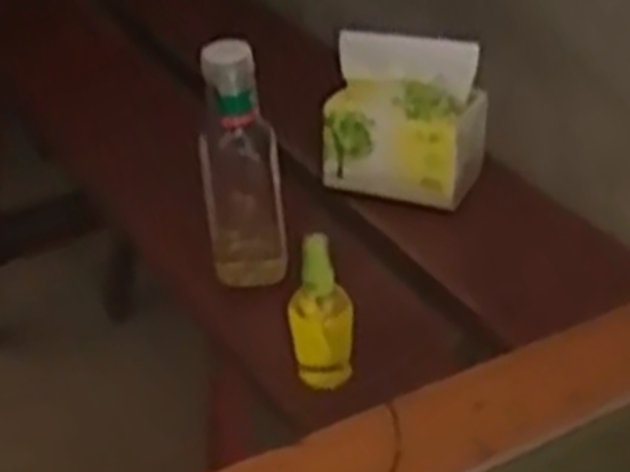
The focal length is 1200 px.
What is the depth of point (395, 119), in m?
1.09
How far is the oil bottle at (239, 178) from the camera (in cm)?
100.6
